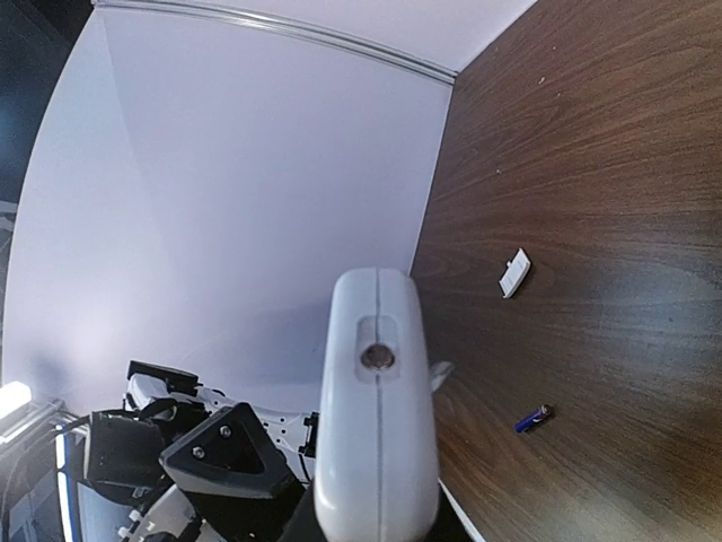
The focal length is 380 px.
If you stretched a string from the point at x=578, y=290 straight to the point at x=208, y=220, how long would it be? Use inches.
27.2
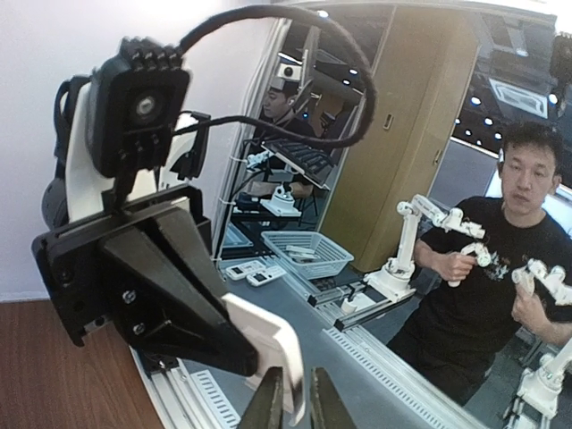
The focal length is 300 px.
If you stretched a string from the point at x=403, y=21 straight to the point at x=52, y=365, how long would it be? Use inches.
133.1
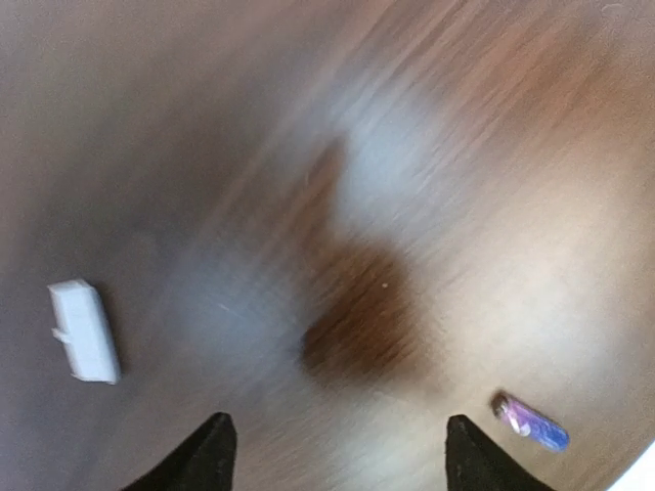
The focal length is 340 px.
If you stretched a string from the point at x=61, y=321 straight to the point at x=148, y=135, how long would it be? Use inches.
4.4
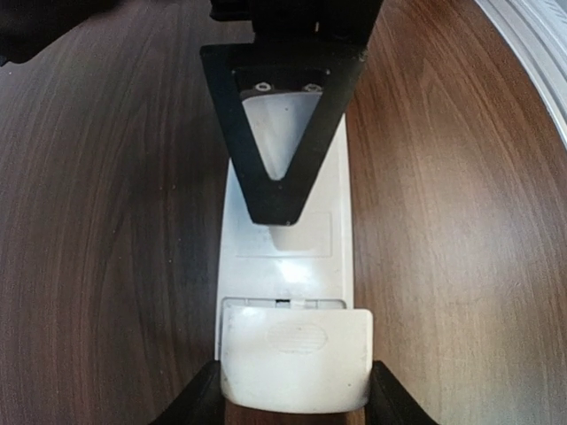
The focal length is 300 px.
If you stretched a string from the point at x=458, y=298 straight to the point at x=464, y=234, how long would it be? Use inches.
1.2
